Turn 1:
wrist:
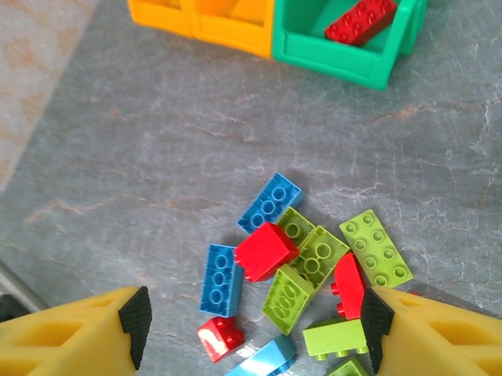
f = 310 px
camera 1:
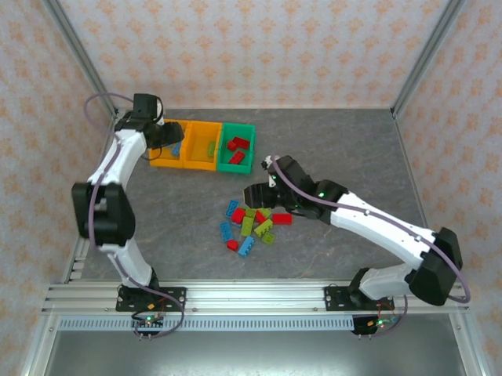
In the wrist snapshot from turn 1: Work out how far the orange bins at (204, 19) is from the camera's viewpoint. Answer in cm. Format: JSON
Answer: {"answer_cm": 35.2}
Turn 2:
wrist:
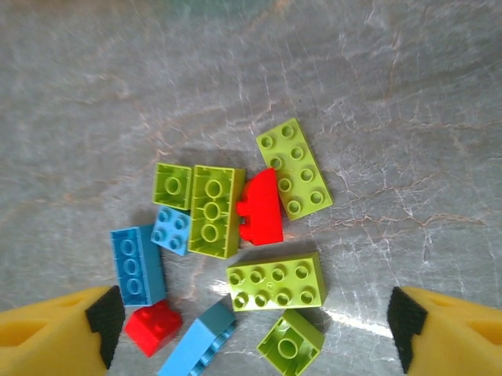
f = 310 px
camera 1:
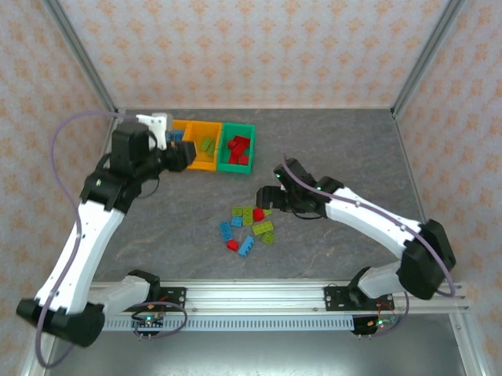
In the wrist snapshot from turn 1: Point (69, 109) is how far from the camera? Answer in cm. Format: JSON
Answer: {"answer_cm": 48.9}
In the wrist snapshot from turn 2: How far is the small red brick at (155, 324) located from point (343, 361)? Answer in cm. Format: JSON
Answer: {"answer_cm": 14.2}
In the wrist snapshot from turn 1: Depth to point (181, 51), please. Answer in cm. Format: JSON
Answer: {"answer_cm": 42.0}
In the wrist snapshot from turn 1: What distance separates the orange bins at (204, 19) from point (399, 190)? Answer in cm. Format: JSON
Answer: {"answer_cm": 28.3}
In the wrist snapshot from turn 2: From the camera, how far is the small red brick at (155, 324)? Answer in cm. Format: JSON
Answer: {"answer_cm": 23.6}
